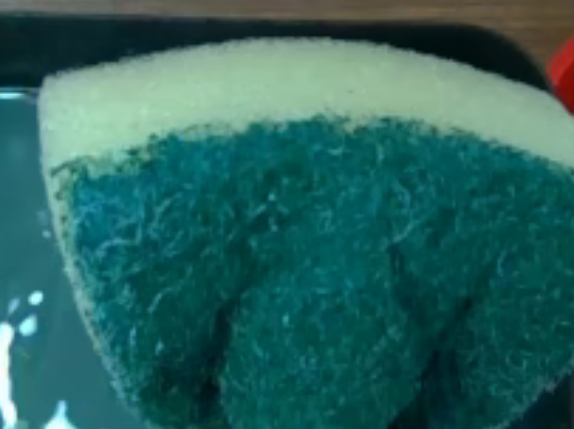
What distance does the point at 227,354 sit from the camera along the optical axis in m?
0.08

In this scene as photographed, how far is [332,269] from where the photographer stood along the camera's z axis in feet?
0.24

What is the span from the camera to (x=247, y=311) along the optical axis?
0.07 metres

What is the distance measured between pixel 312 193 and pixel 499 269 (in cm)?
1.8

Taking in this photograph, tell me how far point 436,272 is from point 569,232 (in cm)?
1.1

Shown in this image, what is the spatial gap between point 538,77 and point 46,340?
14.8 centimetres

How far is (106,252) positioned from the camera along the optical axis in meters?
0.07

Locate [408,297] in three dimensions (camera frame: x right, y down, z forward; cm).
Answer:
(1.0, 0.7, 7.6)

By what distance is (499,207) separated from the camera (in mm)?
72

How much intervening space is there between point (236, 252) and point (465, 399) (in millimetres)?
27

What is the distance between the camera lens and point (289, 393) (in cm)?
7.7

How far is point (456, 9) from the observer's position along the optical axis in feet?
0.90

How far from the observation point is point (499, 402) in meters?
0.09

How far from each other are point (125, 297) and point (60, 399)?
0.19 m

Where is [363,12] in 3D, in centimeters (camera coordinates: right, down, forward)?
(2.3, -6.2, 27.5)

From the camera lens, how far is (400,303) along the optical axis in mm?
75

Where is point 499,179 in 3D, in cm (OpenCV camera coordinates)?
(1.6, -0.3, 7.0)
